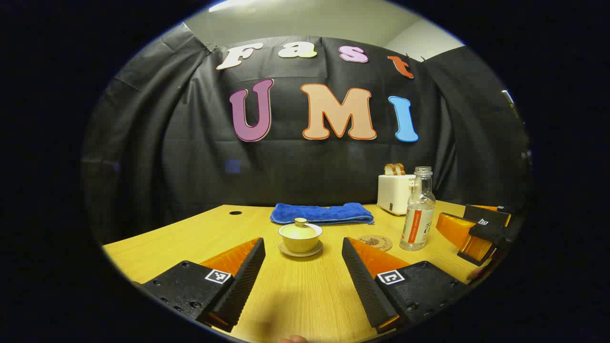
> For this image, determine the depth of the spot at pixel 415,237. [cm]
roughly 21.6cm
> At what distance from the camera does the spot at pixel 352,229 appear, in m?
roughly 0.394m
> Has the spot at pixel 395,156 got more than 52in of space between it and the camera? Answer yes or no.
no
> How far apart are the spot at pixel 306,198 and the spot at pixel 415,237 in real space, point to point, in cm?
roughly 51.6cm
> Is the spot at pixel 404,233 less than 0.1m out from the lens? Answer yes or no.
no
